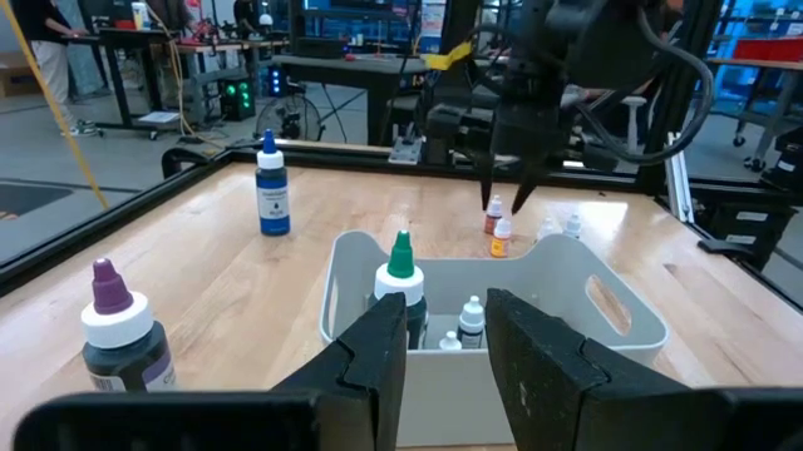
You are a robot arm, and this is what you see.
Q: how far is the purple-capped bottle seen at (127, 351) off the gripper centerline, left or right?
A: left 138 millimetres
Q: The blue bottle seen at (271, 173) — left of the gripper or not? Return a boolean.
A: true
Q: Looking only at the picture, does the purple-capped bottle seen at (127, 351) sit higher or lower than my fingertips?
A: lower
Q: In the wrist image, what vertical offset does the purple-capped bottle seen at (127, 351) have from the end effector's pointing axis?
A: down 61 millimetres
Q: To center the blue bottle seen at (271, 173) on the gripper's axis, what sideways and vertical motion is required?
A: left 153 millimetres, down 36 millimetres
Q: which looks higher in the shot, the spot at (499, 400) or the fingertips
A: the fingertips
